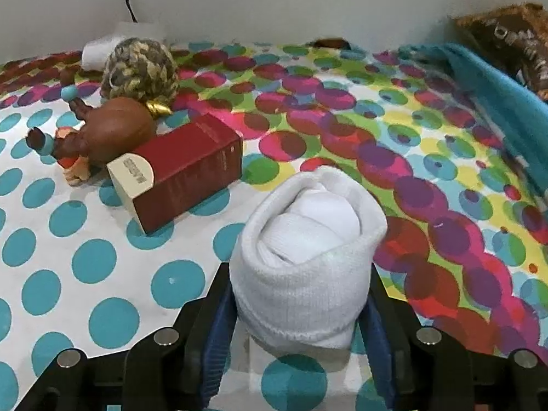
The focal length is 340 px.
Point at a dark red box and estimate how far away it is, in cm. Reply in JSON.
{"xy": [177, 168], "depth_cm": 14.0}
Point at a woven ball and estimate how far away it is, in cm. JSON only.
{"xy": [141, 67], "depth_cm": 16.9}
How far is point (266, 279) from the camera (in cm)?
8.2
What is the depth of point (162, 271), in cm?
13.6
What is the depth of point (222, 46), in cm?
28.4
